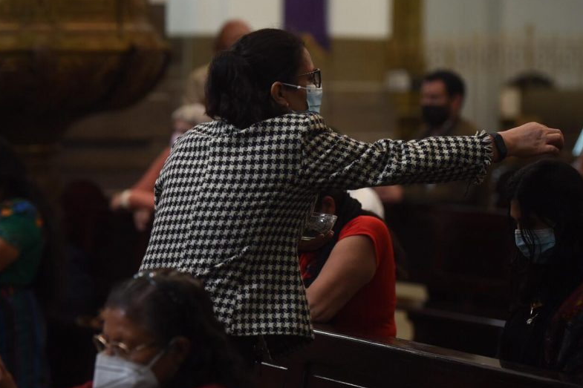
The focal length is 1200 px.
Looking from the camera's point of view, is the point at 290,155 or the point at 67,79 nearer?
the point at 290,155

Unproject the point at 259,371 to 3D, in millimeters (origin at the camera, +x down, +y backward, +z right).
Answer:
(534, -3620, -96)

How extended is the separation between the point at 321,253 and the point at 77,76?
9.13ft

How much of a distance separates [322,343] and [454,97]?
3423 mm

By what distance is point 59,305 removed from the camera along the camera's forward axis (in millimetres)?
5980

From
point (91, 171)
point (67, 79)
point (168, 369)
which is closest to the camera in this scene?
point (168, 369)

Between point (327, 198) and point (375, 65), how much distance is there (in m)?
7.08

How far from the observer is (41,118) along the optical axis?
245 inches

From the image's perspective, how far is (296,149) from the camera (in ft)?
8.65

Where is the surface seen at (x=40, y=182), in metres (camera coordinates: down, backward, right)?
(-0.06, -6.37, -1.33)

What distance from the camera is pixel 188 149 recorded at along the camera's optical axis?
2753 mm

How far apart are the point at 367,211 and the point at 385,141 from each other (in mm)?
883

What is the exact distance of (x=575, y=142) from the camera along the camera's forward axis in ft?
42.0

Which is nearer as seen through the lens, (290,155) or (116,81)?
(290,155)

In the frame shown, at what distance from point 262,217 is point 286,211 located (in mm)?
63

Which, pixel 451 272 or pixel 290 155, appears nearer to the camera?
pixel 290 155

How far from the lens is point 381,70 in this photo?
1043 cm

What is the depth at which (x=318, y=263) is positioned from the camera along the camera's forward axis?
348 cm

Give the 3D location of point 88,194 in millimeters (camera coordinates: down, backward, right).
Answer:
(0, -6569, -1108)

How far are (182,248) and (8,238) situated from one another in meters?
2.39

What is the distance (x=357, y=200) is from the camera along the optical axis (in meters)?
3.55

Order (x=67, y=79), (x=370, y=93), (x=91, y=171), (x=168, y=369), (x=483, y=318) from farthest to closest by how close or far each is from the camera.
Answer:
(x=370, y=93)
(x=91, y=171)
(x=67, y=79)
(x=483, y=318)
(x=168, y=369)

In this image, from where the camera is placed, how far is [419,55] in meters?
13.1
